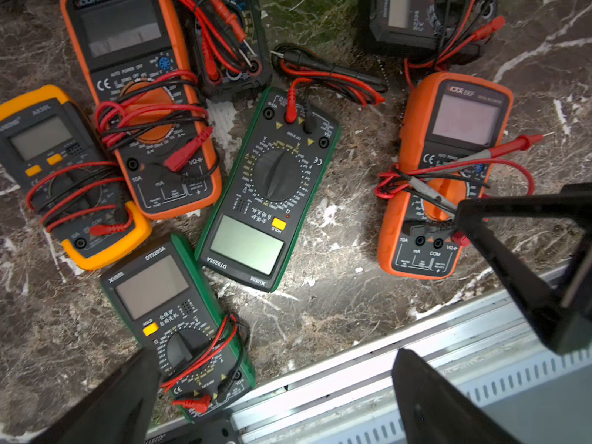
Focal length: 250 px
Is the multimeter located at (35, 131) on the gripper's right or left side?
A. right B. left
B. left

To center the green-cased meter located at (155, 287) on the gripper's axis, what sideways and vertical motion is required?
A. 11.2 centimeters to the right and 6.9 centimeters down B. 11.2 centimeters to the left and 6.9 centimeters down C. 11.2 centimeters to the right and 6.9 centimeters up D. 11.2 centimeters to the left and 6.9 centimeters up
B. 11.2 centimeters to the left and 6.9 centimeters down

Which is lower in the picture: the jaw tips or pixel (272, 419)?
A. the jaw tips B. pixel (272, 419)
B. pixel (272, 419)

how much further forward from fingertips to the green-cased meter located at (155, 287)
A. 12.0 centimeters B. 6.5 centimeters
A. 12.0 centimeters

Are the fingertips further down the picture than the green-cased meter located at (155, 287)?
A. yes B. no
A. yes

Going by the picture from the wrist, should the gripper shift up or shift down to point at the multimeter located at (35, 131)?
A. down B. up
B. up

